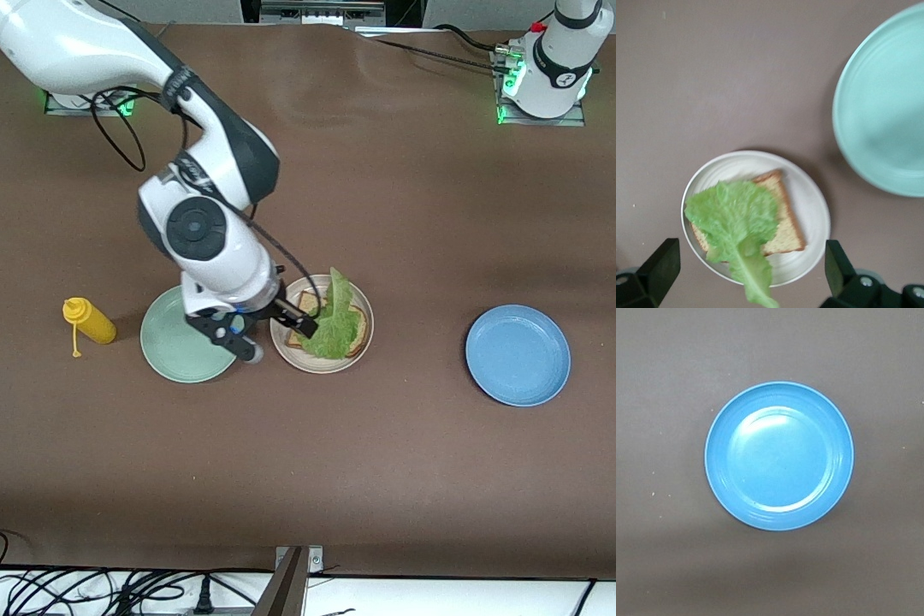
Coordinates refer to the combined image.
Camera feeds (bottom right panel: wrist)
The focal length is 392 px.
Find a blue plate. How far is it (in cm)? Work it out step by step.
Pixel: (778, 454)
Edge pixels: (725, 509), (832, 403)
Span in the image = sqrt((832 - 725)**2 + (509 - 403)**2) = 151 px
True span ~ 19.8 cm
Distance from the camera = focal length * true span / span in the image = 392 * 19.8 / 151 = 51.4 cm
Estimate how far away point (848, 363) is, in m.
0.529
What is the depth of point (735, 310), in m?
0.520
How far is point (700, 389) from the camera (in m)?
0.532
